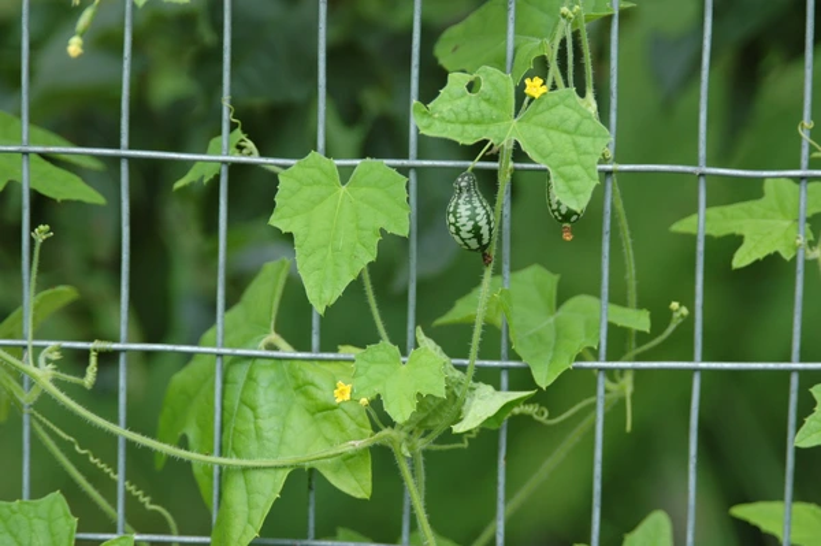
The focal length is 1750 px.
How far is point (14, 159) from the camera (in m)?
0.953
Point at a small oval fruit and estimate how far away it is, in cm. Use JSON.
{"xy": [470, 215], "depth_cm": 86.8}
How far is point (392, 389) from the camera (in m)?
0.871
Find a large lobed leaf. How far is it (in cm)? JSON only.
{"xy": [532, 129], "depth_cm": 85.0}
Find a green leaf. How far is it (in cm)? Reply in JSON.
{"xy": [199, 370], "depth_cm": 98.2}
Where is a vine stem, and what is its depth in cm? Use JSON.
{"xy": [483, 290], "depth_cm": 87.2}
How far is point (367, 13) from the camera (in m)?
1.198
